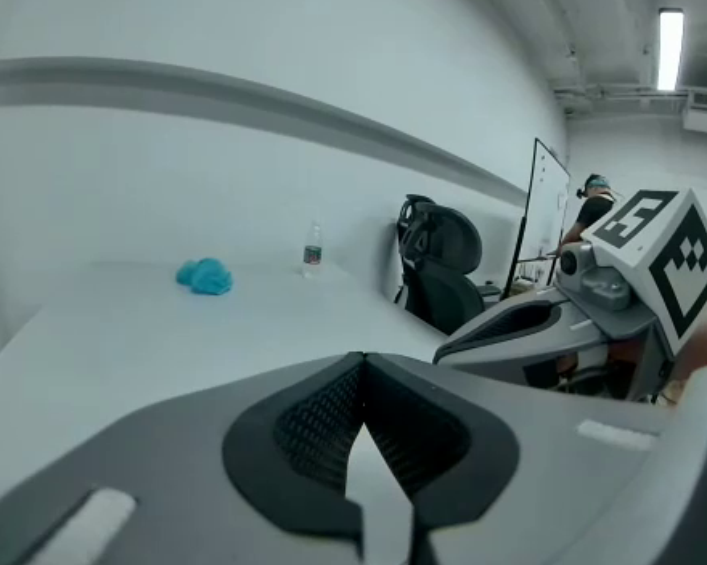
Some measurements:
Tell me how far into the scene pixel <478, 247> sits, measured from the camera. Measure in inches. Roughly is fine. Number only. 21
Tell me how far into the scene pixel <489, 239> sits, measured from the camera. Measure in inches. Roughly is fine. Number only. 81
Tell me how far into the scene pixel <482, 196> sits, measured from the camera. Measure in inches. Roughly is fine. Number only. 72
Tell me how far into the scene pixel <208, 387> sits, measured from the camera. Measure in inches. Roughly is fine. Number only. 14
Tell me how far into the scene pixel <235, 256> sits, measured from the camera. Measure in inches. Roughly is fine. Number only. 40
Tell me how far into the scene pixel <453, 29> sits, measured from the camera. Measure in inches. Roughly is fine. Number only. 40
